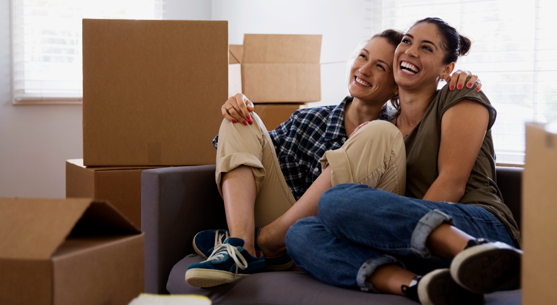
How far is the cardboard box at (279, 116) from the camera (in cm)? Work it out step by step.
Opposite edges: (254, 107), (307, 107)
Actual span ~ 23.6 cm
Apparent span = 307 - 254 = 53 px
Focal length ~ 460 px
Distance = focal length * actual span / apparent span = 460 * 23.6 / 53 = 204.8 cm
